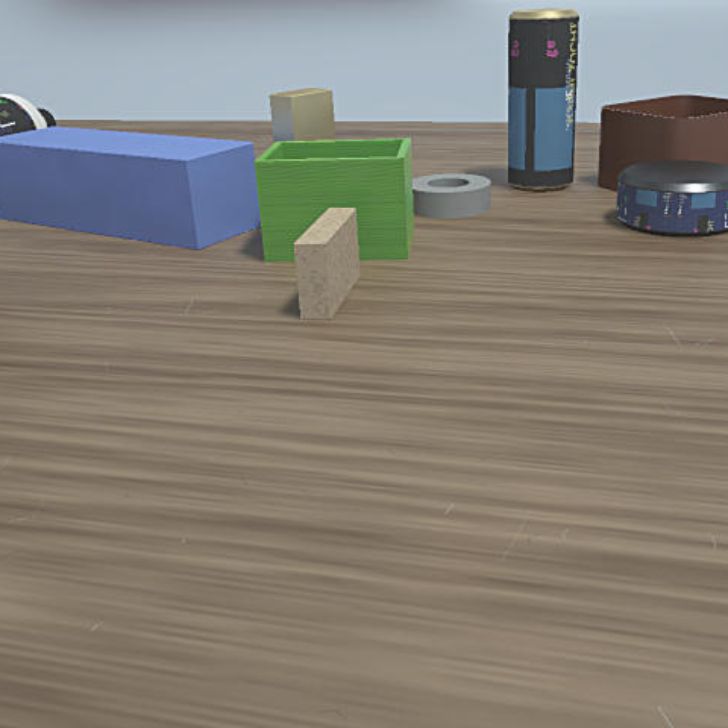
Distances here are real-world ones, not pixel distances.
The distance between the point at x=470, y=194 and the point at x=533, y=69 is 4.5 inches.
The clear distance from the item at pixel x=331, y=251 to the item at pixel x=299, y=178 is 1.2 inches.
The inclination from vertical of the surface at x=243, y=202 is 0 degrees.
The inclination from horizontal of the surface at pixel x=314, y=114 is 90 degrees.
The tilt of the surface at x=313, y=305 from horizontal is 90 degrees.
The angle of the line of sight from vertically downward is 66 degrees.
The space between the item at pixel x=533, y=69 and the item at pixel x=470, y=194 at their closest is 1.6 inches.
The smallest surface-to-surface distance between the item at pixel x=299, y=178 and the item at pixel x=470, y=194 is 1.4 inches.
